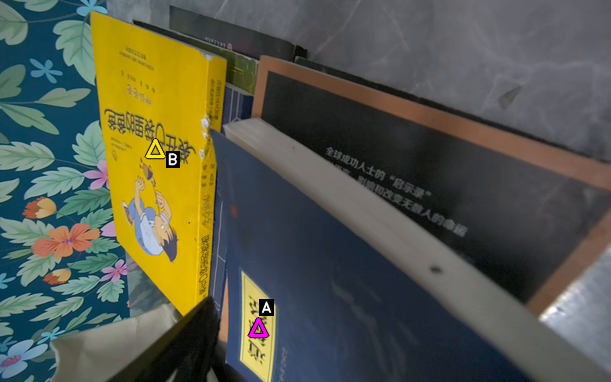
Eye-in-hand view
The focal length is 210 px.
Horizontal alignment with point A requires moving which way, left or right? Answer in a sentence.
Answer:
The side of the gripper that point A is on is the left.
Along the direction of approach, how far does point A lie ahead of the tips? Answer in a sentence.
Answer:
Moving straight along its axis, the tool tip reaches the level of point A after 1.3 centimeters.
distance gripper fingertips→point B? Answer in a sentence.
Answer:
Measured from the fingertips, point B is 14.9 centimeters away.
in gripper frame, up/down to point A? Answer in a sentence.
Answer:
Aligning the fingers with point A, as seen in the wrist camera, takes a vertical move of 3.3 centimeters down.
